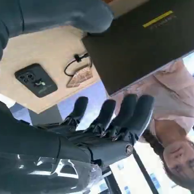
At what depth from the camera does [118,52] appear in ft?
1.244

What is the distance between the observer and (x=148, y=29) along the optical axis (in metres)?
0.388

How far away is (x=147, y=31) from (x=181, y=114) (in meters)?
0.602

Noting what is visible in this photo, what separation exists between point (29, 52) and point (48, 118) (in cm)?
83.7

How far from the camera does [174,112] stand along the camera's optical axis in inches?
33.61

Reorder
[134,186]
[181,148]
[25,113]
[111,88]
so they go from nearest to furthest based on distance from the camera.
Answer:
[111,88] < [181,148] < [25,113] < [134,186]

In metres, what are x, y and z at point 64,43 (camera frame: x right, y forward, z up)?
(-0.086, 0.492, 0.146)

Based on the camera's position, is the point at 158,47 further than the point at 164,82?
No

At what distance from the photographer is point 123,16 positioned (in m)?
0.470

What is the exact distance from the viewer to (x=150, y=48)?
0.342 metres

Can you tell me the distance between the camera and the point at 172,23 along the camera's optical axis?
1.192 ft

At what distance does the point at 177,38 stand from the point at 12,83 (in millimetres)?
464

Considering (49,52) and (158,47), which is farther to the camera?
(49,52)

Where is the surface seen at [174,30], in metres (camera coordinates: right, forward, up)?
(0.160, 0.347, 0.138)

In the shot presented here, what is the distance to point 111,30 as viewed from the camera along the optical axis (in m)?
0.448

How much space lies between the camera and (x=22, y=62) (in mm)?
492

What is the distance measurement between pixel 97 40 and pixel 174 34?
0.191 m

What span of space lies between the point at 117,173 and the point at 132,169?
0.287 meters

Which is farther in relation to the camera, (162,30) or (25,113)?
(25,113)

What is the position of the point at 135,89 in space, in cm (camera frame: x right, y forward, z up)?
(21.4, 93.7, 4.1)

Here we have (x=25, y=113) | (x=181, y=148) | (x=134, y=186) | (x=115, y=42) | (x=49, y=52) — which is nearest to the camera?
(x=115, y=42)

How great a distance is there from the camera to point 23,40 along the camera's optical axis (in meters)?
0.435

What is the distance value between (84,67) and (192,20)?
1.182 feet
